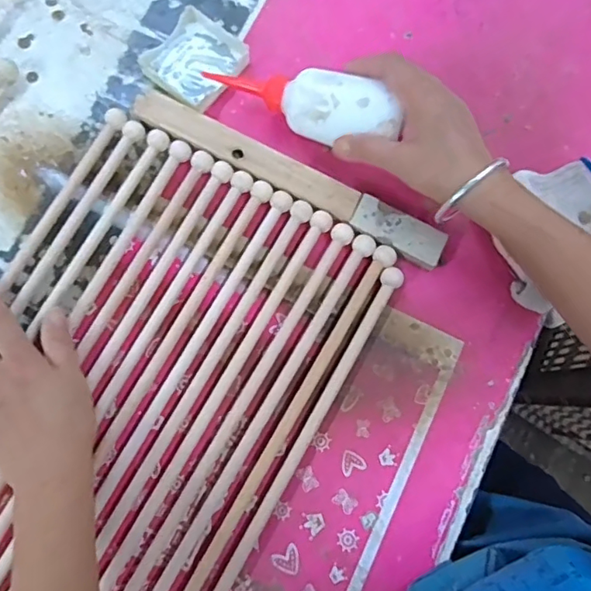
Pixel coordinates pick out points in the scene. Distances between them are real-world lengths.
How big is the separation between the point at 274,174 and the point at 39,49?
25.1 centimetres

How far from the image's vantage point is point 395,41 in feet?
1.645

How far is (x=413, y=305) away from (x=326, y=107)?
0.181 metres

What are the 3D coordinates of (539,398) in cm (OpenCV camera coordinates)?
(42.1, 17.8, 91.5)

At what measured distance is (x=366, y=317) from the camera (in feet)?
1.467

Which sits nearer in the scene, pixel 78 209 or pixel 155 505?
pixel 155 505

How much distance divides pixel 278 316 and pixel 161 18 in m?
0.304

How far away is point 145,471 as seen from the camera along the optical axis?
0.421 metres

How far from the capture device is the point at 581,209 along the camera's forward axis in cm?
46.1

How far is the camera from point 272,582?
1.344 ft

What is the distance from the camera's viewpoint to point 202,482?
422 mm

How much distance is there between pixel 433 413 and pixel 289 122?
0.906 feet

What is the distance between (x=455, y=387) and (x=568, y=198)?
0.633 feet

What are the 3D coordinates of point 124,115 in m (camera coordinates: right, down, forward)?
(-0.150, -0.158, 0.463)

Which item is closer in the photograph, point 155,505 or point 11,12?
point 155,505

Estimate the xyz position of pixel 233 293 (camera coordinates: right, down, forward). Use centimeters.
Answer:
(-5.3, -0.2, 45.1)

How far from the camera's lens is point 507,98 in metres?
0.492

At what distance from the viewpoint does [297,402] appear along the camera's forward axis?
1.429 feet

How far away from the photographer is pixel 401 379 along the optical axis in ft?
1.459

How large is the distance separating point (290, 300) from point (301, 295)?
0.010m
